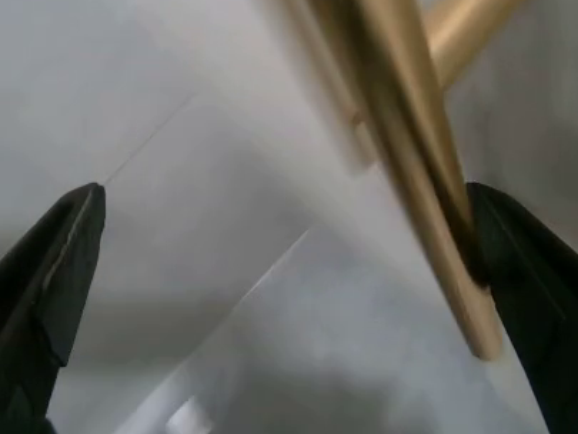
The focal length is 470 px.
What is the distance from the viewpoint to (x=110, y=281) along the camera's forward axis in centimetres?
66.6

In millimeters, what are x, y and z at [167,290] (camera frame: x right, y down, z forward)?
(-196, 118, 745)

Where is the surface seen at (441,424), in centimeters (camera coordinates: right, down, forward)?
(20.3, 27.8, 64.8)

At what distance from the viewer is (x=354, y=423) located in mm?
693

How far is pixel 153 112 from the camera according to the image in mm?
562

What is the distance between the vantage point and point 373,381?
71.0 cm

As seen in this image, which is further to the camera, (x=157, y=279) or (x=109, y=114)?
(x=157, y=279)

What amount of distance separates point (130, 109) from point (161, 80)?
51 mm

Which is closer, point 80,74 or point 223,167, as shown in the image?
point 80,74

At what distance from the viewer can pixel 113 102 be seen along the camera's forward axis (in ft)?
1.72

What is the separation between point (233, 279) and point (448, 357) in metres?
0.36

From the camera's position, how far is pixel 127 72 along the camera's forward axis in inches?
20.29

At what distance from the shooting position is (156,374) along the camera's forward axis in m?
0.83

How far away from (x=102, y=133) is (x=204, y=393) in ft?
1.62

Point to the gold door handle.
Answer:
(394,142)

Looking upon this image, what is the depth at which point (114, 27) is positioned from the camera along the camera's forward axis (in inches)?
18.99

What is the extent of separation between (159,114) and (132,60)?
7.7cm

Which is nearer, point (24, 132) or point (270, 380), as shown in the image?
point (24, 132)
